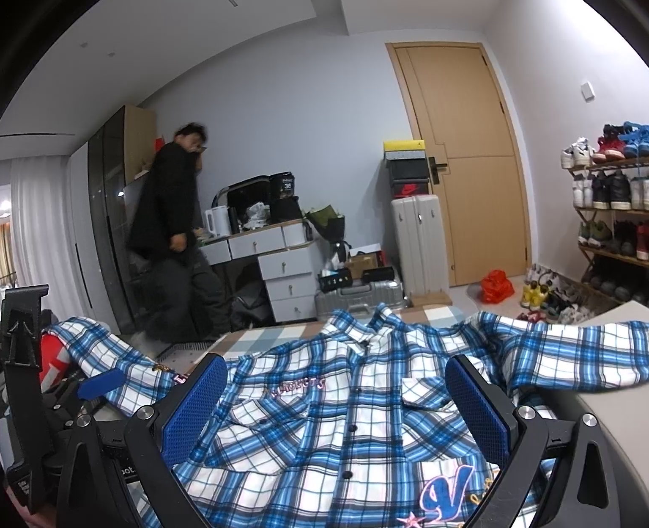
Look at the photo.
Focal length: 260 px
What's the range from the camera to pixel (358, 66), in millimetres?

Estimated at 1569mm.

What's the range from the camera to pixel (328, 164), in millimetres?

Estimated at 1746mm.

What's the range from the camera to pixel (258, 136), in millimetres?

Estimated at 1772mm.

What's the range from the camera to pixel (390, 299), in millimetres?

Estimated at 1233mm.

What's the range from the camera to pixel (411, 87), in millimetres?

Estimated at 1578mm.

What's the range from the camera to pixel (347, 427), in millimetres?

Estimated at 307mm.

